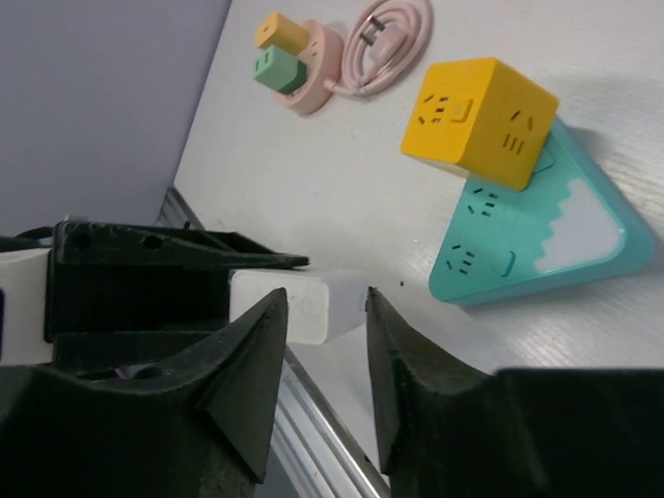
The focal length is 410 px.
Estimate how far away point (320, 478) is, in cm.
40.2
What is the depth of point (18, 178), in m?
0.646
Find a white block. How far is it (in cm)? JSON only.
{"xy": [326, 298], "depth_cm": 18.1}
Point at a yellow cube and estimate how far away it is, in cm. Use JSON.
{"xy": [482, 118], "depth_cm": 21.7}
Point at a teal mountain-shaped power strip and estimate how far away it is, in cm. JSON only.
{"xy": [568, 230], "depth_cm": 22.3}
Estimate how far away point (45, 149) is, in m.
0.648
